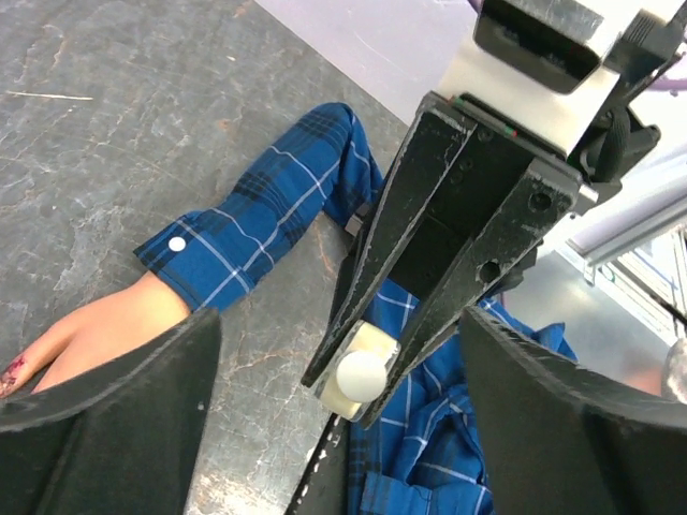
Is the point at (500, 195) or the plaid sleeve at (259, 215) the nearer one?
The point at (500, 195)
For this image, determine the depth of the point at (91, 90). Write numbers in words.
Eighteen inches
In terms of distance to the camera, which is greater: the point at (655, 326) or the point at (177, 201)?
The point at (655, 326)
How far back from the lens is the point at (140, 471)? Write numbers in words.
Three inches
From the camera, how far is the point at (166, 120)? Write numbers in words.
Twenty inches
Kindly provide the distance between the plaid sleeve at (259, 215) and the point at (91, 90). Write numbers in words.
Nine inches
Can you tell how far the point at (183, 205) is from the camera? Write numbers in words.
Eighteen inches
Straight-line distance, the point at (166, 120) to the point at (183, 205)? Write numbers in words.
Four inches
